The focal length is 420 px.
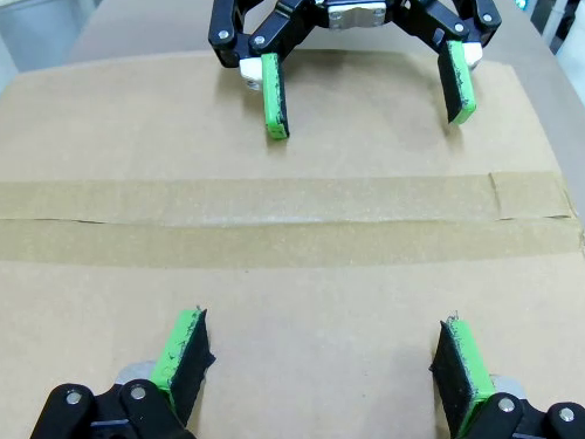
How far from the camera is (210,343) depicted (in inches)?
6.07

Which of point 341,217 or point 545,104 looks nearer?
point 341,217

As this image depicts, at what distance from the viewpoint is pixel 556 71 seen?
0.405 meters

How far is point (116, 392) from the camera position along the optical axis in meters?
0.097

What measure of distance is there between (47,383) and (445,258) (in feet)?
0.555

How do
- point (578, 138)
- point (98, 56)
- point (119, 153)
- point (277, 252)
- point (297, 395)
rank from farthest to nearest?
1. point (98, 56)
2. point (578, 138)
3. point (119, 153)
4. point (277, 252)
5. point (297, 395)

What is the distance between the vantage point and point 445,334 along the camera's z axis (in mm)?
128

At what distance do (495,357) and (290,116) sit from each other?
0.153m

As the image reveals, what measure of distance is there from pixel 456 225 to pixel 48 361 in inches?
7.13

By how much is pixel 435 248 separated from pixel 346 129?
0.252 feet

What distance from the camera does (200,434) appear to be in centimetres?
12.9

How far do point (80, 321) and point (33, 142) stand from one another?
0.120 m

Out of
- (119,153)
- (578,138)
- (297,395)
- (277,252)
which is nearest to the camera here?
(297,395)

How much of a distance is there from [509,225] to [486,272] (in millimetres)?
29

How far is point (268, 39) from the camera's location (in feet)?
0.630

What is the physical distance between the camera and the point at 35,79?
0.249 meters

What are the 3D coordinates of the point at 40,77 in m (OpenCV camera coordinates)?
(-0.176, -0.099, 0.249)

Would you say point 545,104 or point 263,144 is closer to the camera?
point 263,144

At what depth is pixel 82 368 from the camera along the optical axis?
5.66 inches

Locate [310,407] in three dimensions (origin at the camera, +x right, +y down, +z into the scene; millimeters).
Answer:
(6, 67, 140)

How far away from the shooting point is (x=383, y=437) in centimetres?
12.8

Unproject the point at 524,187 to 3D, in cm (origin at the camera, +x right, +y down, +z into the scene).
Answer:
(11.5, -1.6, 18.9)

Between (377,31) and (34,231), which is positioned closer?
(34,231)
